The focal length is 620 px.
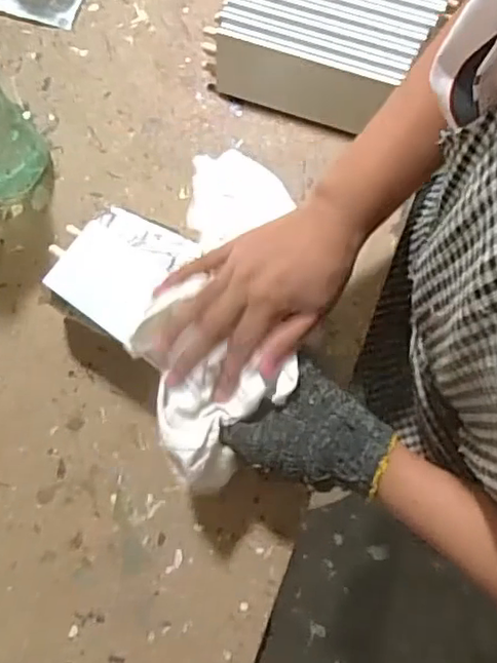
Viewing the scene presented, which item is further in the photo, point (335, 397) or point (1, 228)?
point (1, 228)

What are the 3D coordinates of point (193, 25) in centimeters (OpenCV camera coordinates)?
(-5.6, -31.6, 62.1)

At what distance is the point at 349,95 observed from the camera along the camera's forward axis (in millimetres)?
539

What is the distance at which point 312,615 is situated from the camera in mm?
1304

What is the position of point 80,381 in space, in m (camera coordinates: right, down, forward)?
(-0.148, 0.042, 0.568)

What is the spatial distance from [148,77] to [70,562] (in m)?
0.454

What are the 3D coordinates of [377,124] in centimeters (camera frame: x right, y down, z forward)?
(9.6, -15.4, 44.7)

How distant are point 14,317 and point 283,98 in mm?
322

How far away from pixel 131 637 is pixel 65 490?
0.426ft

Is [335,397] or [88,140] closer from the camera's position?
[335,397]

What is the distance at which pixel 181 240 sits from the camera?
517mm

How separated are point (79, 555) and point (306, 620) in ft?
2.920

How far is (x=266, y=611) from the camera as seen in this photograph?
52.0 cm

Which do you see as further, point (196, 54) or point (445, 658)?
point (445, 658)

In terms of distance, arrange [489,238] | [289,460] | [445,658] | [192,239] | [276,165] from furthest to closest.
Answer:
[445,658], [276,165], [192,239], [289,460], [489,238]

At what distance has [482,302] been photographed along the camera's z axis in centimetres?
29.6

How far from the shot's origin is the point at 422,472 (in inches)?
17.29

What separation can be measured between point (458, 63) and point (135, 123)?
0.363 m

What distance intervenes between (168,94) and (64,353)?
27.1 cm

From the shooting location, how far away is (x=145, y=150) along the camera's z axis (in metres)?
0.599

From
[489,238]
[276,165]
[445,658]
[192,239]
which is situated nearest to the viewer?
[489,238]

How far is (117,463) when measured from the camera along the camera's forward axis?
550 millimetres

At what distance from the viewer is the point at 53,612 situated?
0.538 meters
